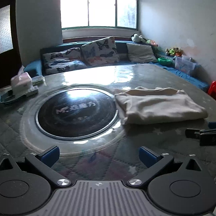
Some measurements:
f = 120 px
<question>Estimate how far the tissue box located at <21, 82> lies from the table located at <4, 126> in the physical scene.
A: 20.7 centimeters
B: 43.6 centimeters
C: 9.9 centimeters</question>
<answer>A: 20.7 centimeters</answer>
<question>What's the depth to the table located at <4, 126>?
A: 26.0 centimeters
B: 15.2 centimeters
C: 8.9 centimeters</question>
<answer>A: 26.0 centimeters</answer>
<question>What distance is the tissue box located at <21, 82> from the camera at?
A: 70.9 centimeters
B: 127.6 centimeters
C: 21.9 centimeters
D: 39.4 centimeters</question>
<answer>D: 39.4 centimeters</answer>
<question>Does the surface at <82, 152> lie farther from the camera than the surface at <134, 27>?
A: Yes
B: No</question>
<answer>B: No</answer>
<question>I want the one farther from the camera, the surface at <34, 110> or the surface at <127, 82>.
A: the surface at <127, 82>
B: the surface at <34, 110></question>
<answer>A: the surface at <127, 82></answer>
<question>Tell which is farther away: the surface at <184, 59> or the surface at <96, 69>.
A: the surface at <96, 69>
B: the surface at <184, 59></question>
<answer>B: the surface at <184, 59></answer>
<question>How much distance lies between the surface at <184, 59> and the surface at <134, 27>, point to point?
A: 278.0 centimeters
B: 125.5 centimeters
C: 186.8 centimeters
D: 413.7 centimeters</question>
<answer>C: 186.8 centimeters</answer>
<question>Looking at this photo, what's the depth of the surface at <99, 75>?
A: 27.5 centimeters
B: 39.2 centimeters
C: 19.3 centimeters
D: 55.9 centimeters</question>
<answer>D: 55.9 centimeters</answer>
